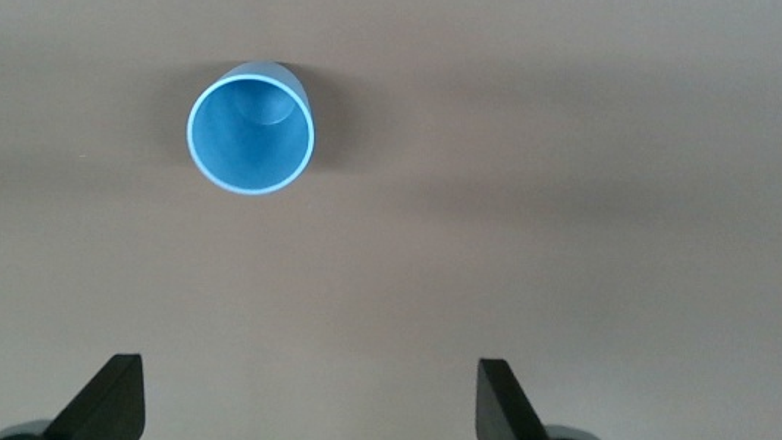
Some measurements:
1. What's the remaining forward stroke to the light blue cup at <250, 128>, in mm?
Roughly 296 mm.
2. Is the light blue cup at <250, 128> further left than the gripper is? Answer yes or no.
Yes.
